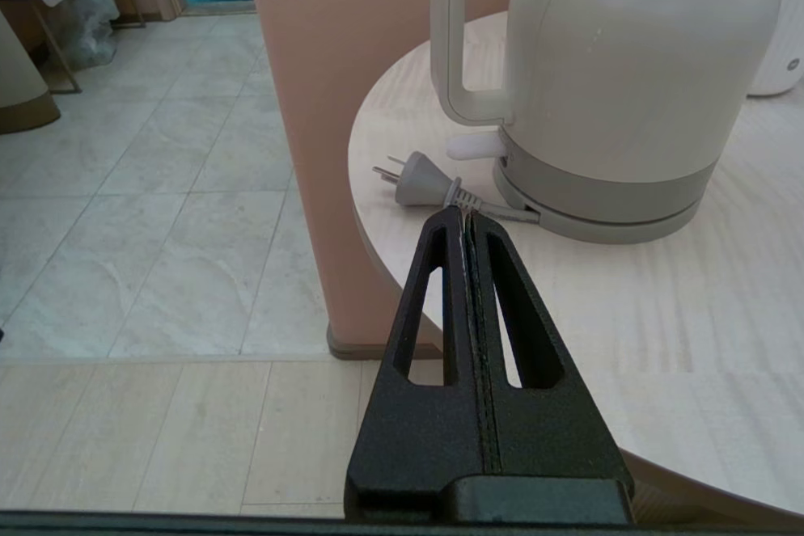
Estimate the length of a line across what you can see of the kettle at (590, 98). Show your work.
True size ≈ 16.4 cm
Edges: (438, 98), (744, 98)
Size in the image = 744 − 438 = 306 px
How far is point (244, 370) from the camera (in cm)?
114.5
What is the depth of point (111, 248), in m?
1.41
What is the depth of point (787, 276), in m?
0.31
